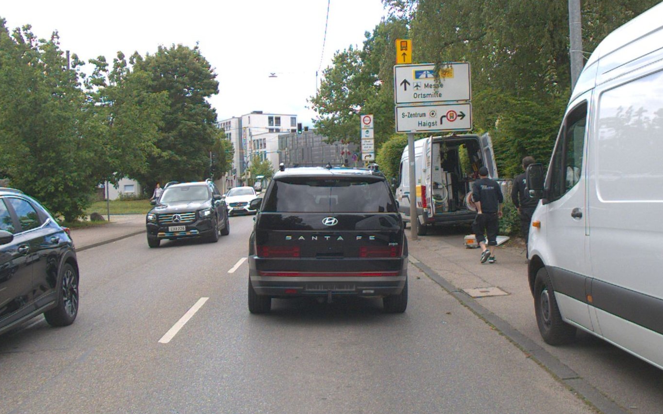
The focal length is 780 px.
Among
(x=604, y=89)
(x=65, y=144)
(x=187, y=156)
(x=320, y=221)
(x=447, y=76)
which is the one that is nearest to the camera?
(x=604, y=89)

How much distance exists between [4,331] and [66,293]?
1576mm

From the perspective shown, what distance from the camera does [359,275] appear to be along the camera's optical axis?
8.34 m

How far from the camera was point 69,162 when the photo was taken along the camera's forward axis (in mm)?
29497

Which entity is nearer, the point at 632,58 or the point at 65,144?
the point at 632,58

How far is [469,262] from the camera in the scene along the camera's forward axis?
14.3 m

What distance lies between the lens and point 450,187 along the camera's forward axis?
70.4 ft

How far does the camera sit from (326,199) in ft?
27.7

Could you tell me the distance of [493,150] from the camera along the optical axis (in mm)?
20005

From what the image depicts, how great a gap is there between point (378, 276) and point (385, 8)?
1390 cm

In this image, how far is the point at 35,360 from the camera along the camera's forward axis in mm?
6857

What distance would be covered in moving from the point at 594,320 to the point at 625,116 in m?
1.74

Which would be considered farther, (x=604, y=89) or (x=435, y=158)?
(x=435, y=158)

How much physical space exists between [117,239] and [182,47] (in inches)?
1366

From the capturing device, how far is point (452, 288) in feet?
37.4

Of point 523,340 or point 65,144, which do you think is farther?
point 65,144

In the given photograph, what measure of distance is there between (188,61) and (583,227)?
173ft

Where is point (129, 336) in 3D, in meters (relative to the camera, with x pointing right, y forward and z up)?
(-2.03, 7.90, -1.24)

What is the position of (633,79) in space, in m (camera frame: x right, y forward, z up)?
(2.06, 5.29, 0.83)

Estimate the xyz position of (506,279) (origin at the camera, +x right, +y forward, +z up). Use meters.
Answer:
(2.65, 11.83, -1.04)

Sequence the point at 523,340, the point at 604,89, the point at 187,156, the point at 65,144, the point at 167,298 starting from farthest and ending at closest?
the point at 187,156, the point at 65,144, the point at 167,298, the point at 523,340, the point at 604,89

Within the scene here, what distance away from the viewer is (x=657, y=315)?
491 cm

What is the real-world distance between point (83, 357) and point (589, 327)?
4.34 metres
